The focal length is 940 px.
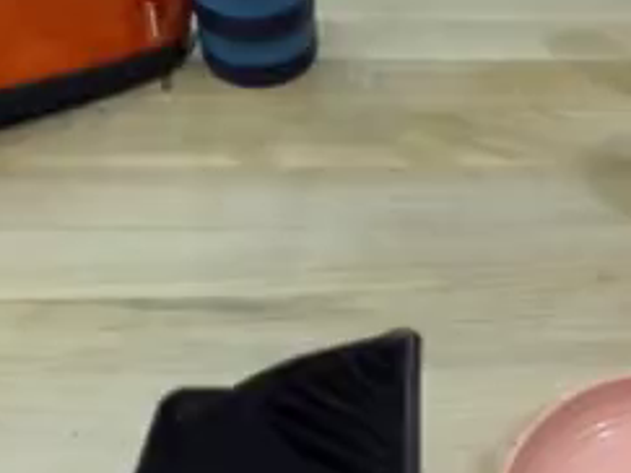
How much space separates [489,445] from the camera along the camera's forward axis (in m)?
0.467

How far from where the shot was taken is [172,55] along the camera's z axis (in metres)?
0.624

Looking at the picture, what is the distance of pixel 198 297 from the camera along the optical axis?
20.90 inches

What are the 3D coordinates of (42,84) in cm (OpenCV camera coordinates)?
(-16.2, -9.1, 59.9)

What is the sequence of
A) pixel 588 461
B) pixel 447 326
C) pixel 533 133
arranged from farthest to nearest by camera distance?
1. pixel 533 133
2. pixel 447 326
3. pixel 588 461

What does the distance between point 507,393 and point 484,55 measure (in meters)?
0.253

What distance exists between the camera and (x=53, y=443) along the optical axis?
0.485m

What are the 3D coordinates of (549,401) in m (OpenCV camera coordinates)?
(0.122, 0.086, 0.479)

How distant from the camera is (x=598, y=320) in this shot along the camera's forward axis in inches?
19.90

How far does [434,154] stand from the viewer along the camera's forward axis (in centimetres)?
58.3

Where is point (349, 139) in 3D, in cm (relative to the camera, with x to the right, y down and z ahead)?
(2.2, -6.1, 59.4)

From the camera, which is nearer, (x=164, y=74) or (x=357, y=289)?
(x=357, y=289)

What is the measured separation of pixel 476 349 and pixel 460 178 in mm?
120

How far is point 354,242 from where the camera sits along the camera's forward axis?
1.792 feet

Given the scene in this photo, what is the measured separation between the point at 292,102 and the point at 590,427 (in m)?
0.282

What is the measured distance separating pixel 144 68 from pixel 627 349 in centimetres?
34.5

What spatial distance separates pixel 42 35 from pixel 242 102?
123 mm

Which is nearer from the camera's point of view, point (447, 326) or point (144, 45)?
point (447, 326)

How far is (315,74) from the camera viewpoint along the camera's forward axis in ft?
2.068

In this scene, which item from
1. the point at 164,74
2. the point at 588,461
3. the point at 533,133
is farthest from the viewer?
the point at 164,74

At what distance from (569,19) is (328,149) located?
20.5 centimetres

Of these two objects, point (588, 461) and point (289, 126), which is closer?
point (588, 461)

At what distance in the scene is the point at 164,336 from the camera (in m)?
0.517
